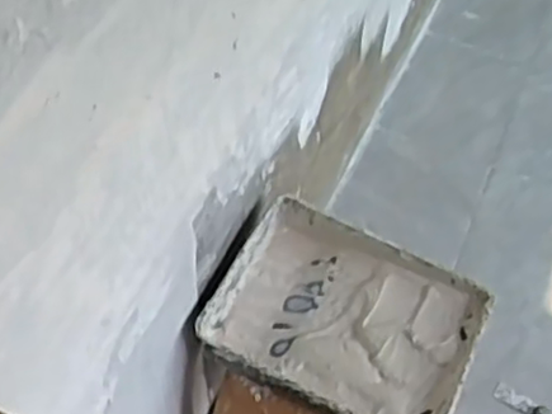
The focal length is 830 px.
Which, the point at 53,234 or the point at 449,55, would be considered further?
the point at 449,55

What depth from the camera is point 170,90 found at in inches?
30.88

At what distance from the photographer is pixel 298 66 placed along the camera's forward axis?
1185mm

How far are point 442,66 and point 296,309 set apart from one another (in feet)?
3.442

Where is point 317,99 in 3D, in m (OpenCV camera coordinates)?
(0.068, -0.174, 1.349)

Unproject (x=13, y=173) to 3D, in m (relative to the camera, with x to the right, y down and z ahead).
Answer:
(-0.183, -0.023, 0.579)

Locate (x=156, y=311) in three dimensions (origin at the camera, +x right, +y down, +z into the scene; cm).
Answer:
(-14.0, 12.3, 98.4)

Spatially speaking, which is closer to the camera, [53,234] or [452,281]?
[53,234]

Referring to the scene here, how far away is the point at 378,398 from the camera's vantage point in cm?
111.3

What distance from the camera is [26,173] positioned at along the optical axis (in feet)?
1.953

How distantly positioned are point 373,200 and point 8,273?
131.3 cm

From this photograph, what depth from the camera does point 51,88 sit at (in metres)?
0.584

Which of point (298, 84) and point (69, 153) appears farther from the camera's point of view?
point (298, 84)

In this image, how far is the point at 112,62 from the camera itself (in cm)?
65.2

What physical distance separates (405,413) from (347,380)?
0.285 ft

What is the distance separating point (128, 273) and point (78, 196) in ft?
0.651

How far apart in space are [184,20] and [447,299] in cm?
62.6

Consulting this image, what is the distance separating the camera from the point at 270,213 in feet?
4.061

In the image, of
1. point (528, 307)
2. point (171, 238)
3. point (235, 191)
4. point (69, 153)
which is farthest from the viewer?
point (528, 307)

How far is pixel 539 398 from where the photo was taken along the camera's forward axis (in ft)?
5.295

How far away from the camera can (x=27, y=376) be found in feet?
2.394

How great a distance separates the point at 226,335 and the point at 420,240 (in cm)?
75.1

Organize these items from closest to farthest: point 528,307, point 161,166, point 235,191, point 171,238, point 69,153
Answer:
1. point 69,153
2. point 161,166
3. point 171,238
4. point 235,191
5. point 528,307
